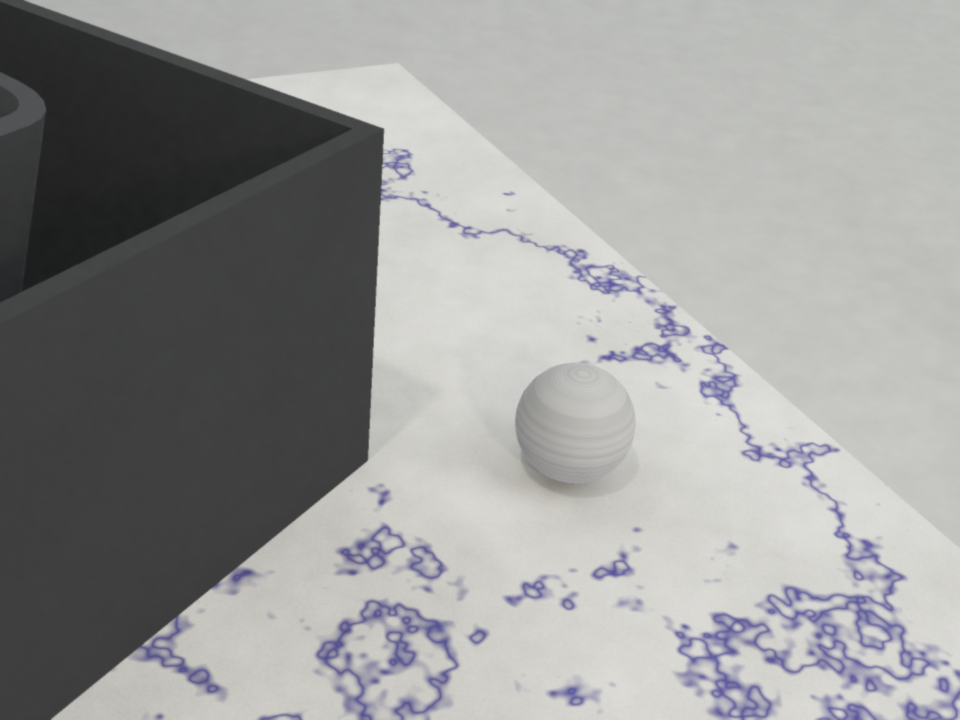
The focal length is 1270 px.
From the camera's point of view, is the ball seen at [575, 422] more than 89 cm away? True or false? false
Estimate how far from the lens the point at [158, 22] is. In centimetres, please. 295.7 cm
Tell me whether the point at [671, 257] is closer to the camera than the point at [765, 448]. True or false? false
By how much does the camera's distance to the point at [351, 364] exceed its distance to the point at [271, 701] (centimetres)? 5.4 cm
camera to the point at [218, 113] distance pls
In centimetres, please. 38.3 cm
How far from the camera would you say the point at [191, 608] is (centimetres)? 36.3 cm
